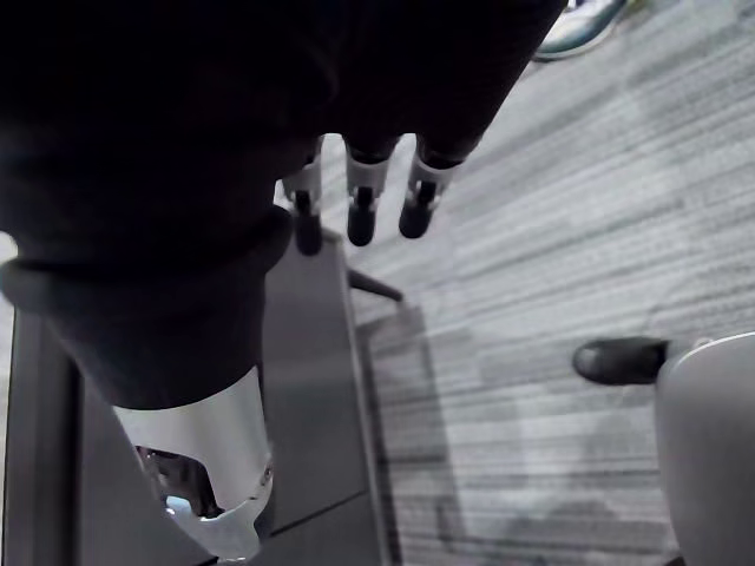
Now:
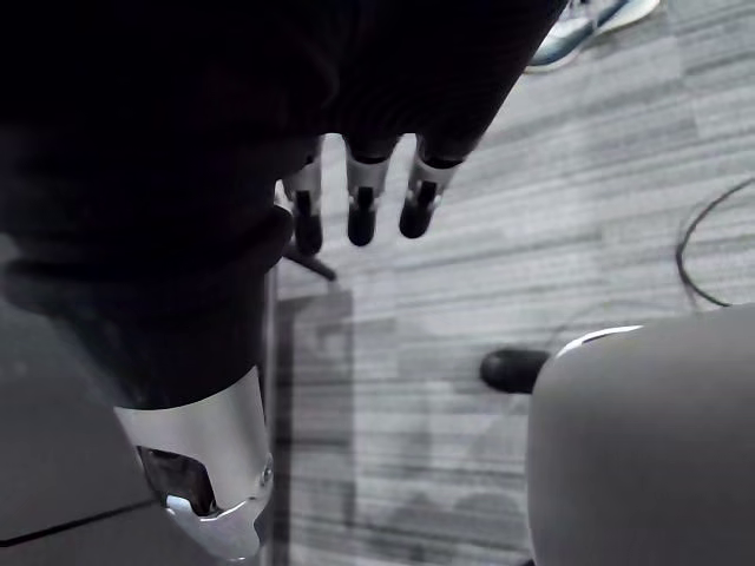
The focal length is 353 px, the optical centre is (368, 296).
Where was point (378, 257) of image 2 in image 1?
[439, 270]
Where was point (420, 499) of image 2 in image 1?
[532, 508]
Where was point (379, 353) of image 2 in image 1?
[460, 363]
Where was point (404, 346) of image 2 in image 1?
[484, 352]
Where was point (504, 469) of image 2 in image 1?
[621, 468]
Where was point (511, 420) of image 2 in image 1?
[619, 414]
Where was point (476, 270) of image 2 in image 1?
[547, 264]
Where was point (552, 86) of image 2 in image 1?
[593, 63]
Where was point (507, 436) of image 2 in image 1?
[617, 433]
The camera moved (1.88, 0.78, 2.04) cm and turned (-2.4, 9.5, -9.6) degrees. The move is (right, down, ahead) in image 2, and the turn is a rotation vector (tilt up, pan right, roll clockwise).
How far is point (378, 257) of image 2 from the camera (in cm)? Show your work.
In image 1: (439, 270)
Lens distortion: small
With the camera's turn undone = (439, 270) rotated by (2.4, -9.5, 9.6) degrees = (384, 263)
Disparity in x = 384 − 378 = 6 px, too small to triangulate
Depth ≈ 68.6 cm
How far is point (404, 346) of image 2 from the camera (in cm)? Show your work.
In image 1: (484, 352)
Lens distortion: small
With the camera's turn undone = (484, 352) rotated by (2.4, -9.5, 9.6) degrees = (413, 348)
Disparity in x = 413 − 404 = 9 px, too small to triangulate
Depth ≈ 63.8 cm
